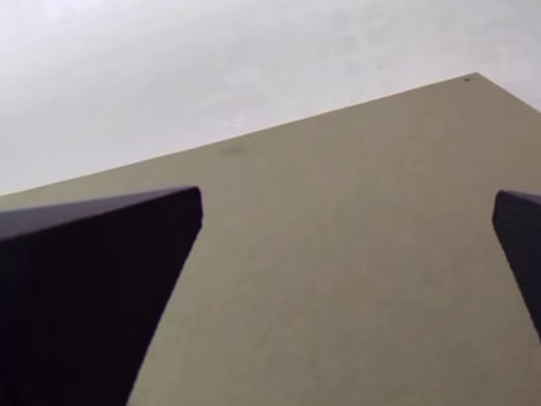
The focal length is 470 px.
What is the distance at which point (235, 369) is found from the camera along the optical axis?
10.31 inches

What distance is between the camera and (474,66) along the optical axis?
568 millimetres

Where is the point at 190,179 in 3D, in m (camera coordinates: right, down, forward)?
(-0.086, -0.023, 0.505)

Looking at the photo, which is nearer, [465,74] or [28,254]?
[28,254]

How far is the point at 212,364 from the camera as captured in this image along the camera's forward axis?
0.889 ft

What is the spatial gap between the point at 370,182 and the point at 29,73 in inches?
18.80

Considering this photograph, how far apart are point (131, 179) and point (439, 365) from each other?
1.395 feet

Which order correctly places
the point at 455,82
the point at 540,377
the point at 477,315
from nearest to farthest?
the point at 540,377 < the point at 477,315 < the point at 455,82

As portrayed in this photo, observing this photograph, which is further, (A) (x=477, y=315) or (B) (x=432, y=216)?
(B) (x=432, y=216)

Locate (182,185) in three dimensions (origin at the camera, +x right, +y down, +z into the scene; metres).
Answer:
(-0.094, -0.016, 0.500)

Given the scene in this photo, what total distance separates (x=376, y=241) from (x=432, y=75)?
343 millimetres

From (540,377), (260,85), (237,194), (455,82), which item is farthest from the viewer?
(260,85)

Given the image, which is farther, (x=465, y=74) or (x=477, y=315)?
(x=465, y=74)

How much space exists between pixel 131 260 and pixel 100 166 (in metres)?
0.59

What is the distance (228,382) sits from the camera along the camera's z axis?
0.839ft

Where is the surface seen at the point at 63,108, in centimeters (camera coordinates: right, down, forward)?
(-28.6, -11.2, 59.2)

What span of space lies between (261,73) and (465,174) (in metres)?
0.31

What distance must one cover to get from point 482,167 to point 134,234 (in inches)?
13.08

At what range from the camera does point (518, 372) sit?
7.72 inches

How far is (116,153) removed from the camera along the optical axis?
0.62 metres

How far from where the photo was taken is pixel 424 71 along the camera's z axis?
569 millimetres

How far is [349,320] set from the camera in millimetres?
270

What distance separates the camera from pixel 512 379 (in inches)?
7.66
